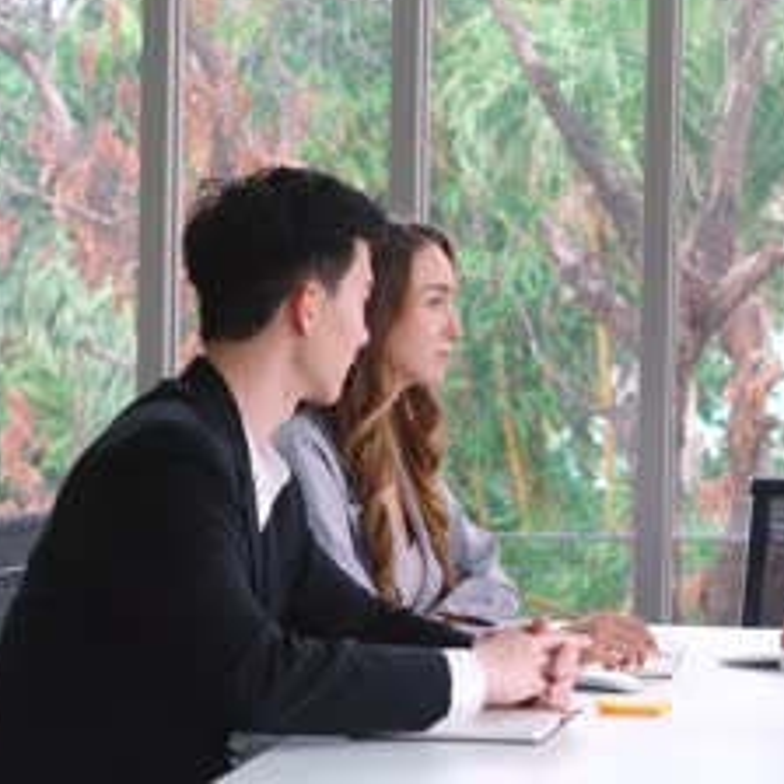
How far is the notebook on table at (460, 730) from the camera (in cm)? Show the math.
Endpoints: (367, 738), (552, 737)
Real size ≈ 19.0 cm
Size in pixels = √((552 - 367)² + (738 - 737)²) = 185 px
Focal length ≈ 2690 px
Distance from the camera = focal length × real size / size in pixels = 2690 × 19.0 / 185 = 276.3 cm
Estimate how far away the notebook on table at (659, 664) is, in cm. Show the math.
Endpoints: (627, 670), (680, 667)
Real size ≈ 6.5 cm
Size in pixels = √((680 - 627)² + (670 - 667)²) = 53 px
Distance from the camera = focal length × real size / size in pixels = 2690 × 6.5 / 53 = 329.9 cm
